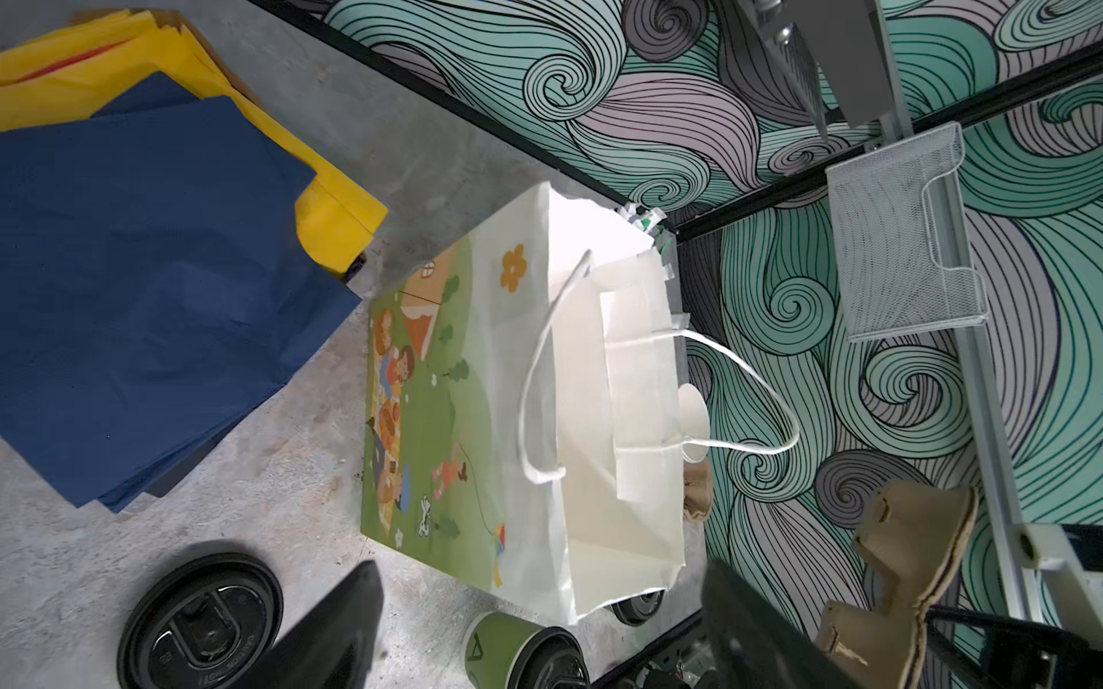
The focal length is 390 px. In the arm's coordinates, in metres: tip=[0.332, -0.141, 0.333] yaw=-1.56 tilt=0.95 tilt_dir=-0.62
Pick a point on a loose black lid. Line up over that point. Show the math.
Loose black lid: at (200, 620)
Going straight down, the gripper lands at: (298, 494)
Offset right in the image ≈ -0.053 m
Offset up in the image ≈ -0.074 m
Image right, in the arm's axes = (cos(yaw), sin(yaw)) = (cos(-1.56), sin(-1.56)) = (0.011, -1.000)
Image up, in the arm's axes = (-sin(yaw), cos(yaw)) = (1.000, 0.011)
Move = offset right × image right + offset up × image up = -0.053 × (0.011, -1.000) + (-0.074) × (1.000, 0.011) = (-0.075, 0.052) m
Target = tip + move = (0.332, -0.141) + (-0.075, 0.052) = (0.257, -0.089) m
Length of the move = √((-0.075)² + 0.052²) = 0.091 m
Lined up before the move (within 0.02 m)? 0.091 ≥ 0.02, so no
